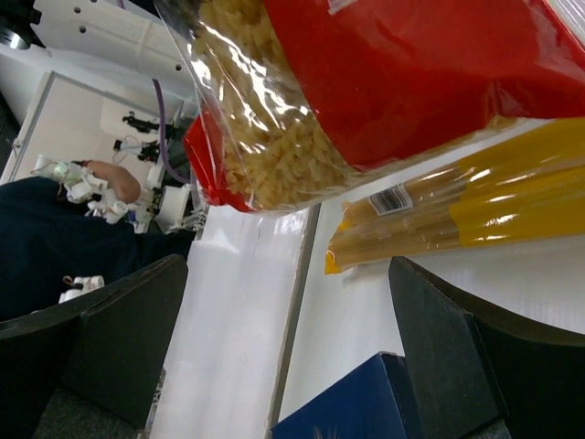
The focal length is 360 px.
Estimate the camera's range to pixel (215, 24). Use cm. 15.8 centimetres
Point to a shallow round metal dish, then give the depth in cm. No shallow round metal dish in view
Which one is farther, camera-wise: pixel (108, 103) or pixel (321, 350)? Pixel (108, 103)
